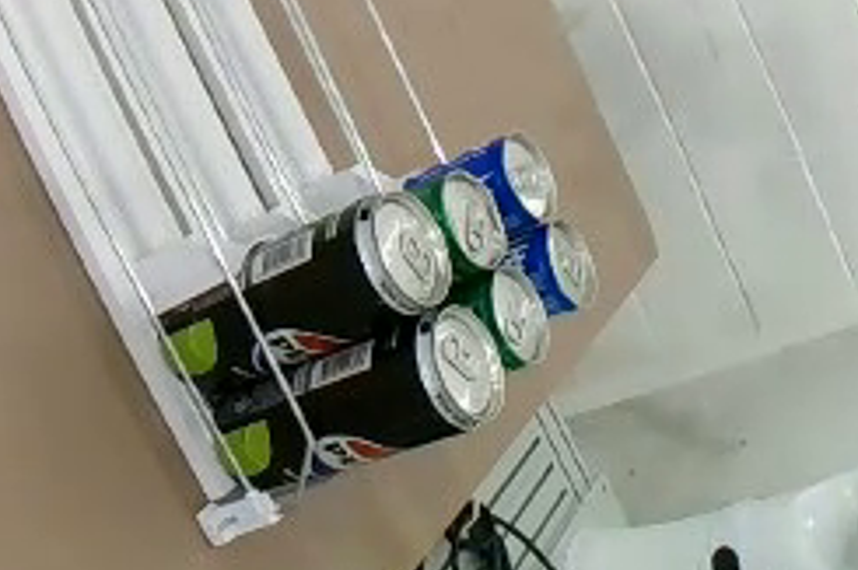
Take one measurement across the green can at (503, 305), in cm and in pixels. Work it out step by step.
Physical size ≈ 5.0 cm
Endpoints: (481, 277), (542, 354)
Size in the image = sqrt((542 - 481)^2 + (354 - 277)^2) = 98 px
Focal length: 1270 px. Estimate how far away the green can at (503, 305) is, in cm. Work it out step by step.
Depth = focal length * physical size / size in the image = 1270 * 5.0 / 98 = 64.8 cm
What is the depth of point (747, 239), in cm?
218.1
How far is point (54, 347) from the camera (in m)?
0.528
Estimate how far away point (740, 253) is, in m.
2.200
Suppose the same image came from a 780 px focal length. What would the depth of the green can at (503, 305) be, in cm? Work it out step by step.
Depth = focal length * physical size / size in the image = 780 * 5.0 / 98 = 39.8 cm
